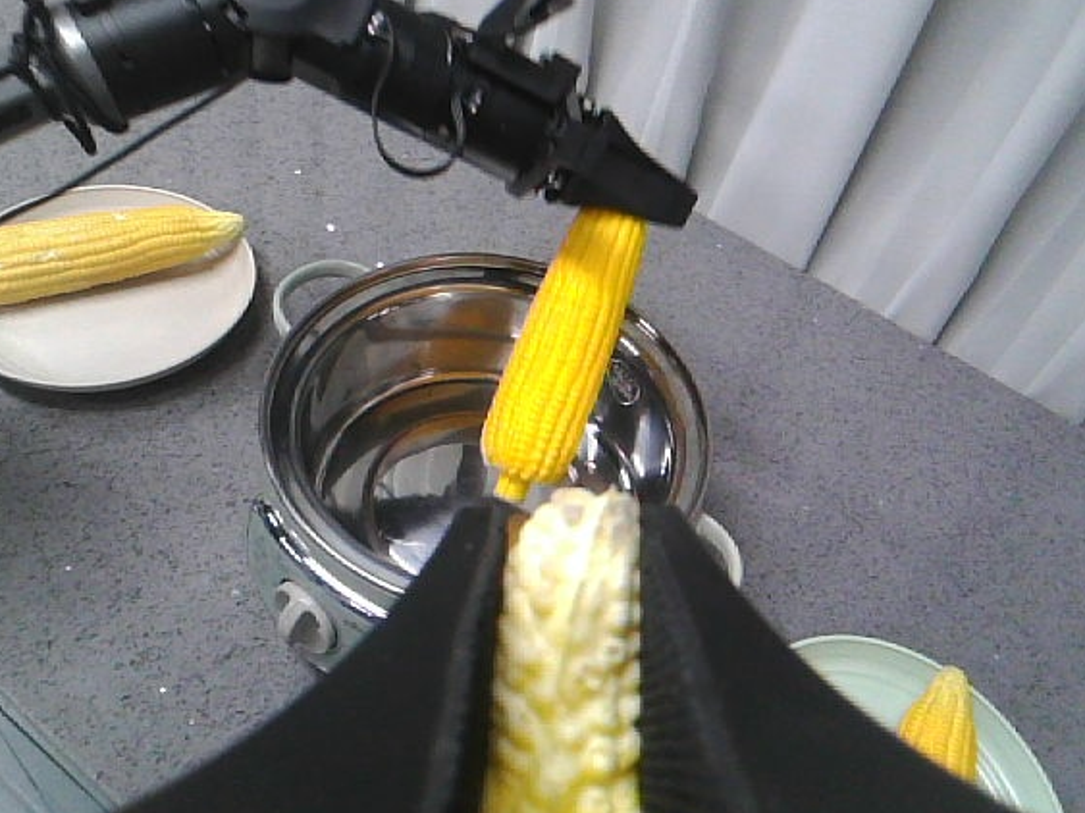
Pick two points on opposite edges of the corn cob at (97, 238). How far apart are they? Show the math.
Actual size ~ 4.8 cm
Edge pixels: (93, 212), (106, 282)
Apparent size = sqrt((106 - 93)**2 + (282 - 212)**2) = 71 px
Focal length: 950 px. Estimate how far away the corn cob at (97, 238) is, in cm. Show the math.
Distance = focal length * actual size / apparent size = 950 * 4.8 / 71 = 64.2 cm
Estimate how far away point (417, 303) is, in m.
0.562
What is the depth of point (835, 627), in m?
0.601
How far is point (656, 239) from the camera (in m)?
0.831
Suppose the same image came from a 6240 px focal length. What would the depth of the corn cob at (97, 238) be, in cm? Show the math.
Distance = focal length * actual size / apparent size = 6240 * 4.8 / 71 = 421.9 cm
